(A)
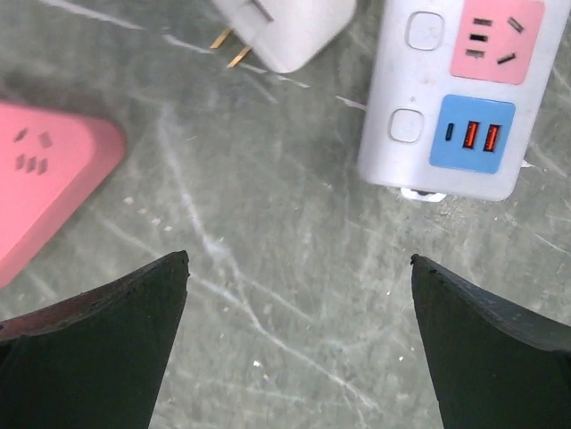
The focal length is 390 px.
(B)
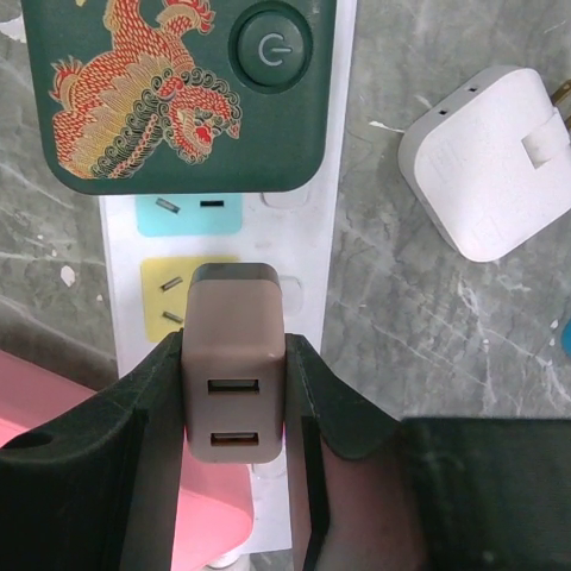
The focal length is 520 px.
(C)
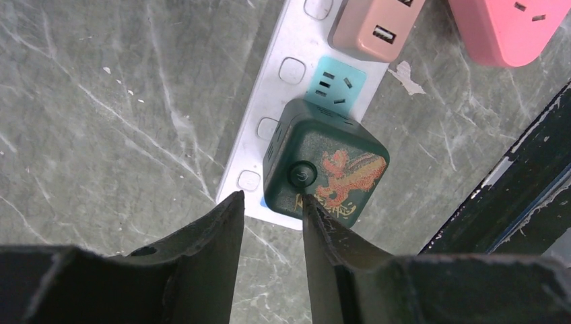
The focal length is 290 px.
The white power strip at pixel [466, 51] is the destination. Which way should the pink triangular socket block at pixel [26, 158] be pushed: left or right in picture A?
right
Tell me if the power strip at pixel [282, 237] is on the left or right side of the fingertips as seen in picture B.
right
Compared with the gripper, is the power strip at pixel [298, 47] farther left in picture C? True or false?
False.
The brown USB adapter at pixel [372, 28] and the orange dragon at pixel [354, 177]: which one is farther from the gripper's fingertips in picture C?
brown USB adapter
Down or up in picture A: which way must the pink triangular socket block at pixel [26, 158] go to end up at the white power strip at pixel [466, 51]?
up
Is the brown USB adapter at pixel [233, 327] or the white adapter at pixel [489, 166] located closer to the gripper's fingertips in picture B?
brown USB adapter
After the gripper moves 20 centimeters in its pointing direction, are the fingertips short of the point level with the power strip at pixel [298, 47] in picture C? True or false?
False.
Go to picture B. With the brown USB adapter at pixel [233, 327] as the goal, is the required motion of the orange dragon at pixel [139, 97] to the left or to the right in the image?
right
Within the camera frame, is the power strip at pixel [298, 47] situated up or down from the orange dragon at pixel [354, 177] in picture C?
up
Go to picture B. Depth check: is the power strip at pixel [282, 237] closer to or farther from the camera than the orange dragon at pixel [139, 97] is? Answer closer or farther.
farther
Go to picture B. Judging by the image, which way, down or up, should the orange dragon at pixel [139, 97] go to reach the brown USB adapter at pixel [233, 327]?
down
